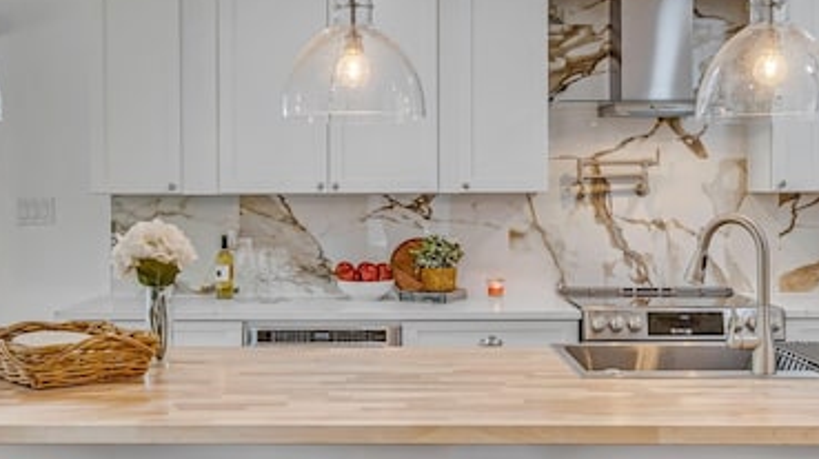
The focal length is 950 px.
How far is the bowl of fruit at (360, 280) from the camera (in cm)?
419.1
